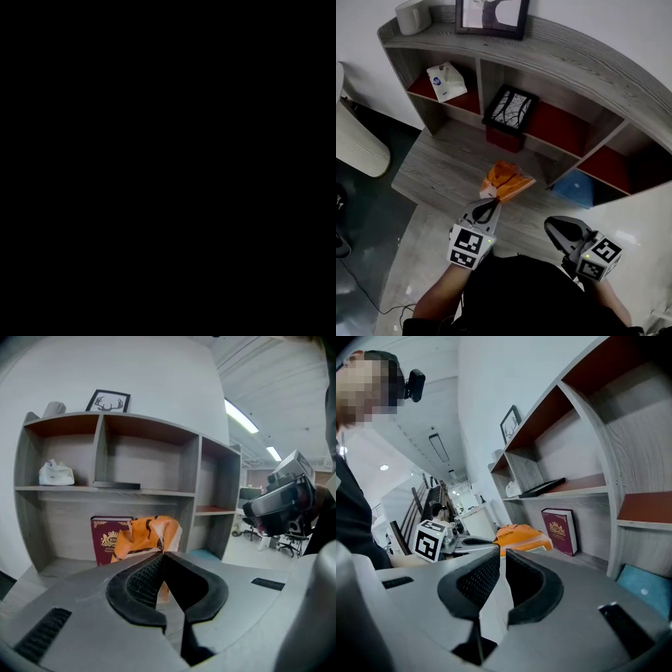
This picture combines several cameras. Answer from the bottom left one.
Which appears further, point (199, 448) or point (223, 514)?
point (223, 514)

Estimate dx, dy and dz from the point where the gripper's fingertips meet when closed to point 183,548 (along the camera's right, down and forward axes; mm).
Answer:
(62, 124, 266)

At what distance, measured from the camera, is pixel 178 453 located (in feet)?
1.356

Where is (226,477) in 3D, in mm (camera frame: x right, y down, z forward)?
(304, -138, 474)

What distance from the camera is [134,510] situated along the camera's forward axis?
0.390 meters

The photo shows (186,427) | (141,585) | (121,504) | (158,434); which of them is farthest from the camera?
(121,504)

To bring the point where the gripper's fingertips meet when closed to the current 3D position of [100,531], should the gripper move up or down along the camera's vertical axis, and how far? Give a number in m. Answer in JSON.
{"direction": "down", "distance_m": 0.047}

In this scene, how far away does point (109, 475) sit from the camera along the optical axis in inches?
12.89

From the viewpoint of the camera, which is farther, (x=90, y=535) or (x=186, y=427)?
(x=90, y=535)

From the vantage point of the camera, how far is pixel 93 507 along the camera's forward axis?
32.3 cm

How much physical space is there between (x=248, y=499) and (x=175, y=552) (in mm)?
2703

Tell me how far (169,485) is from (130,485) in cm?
22.5

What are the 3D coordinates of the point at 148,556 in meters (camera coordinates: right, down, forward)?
(-0.020, 0.055, 0.095)

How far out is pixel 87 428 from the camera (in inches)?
8.81

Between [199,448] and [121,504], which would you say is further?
[121,504]

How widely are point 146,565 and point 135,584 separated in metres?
0.019

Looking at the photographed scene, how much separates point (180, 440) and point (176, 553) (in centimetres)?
39.0

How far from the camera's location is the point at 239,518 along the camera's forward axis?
2.503 m

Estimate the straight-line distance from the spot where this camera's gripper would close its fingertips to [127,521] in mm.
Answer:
271

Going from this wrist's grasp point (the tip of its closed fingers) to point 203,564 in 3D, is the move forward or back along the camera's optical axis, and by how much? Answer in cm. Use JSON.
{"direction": "back", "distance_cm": 3.2}

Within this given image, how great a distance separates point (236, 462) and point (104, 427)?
0.552m

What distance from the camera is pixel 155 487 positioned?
1.323ft

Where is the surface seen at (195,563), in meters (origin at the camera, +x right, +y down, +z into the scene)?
(0.025, 0.054, 0.082)

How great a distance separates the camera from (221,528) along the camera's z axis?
1.616ft

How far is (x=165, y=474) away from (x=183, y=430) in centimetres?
18.4

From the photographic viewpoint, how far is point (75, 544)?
0.310 metres

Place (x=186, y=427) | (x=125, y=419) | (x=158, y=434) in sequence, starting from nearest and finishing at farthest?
(x=125, y=419), (x=186, y=427), (x=158, y=434)
